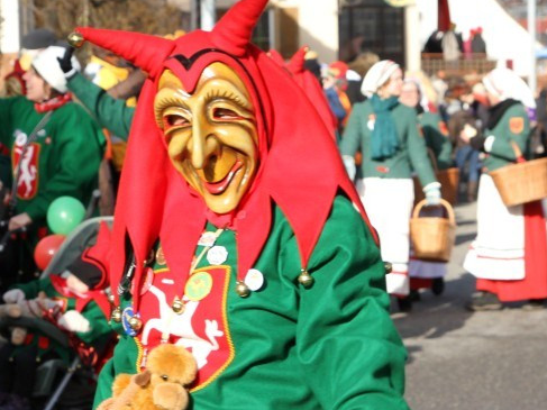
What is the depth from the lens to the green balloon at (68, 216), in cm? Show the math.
Edges: (46, 216), (85, 216)
Real size parallel to the image plane ≈ 20.2 cm
Size in pixels = 85 − 46 = 39 px
Focal length ≈ 1530 px
Distance from the camera = focal length × real size ÷ size in pixels = 1530 × 20.2 ÷ 39 = 792.5 cm
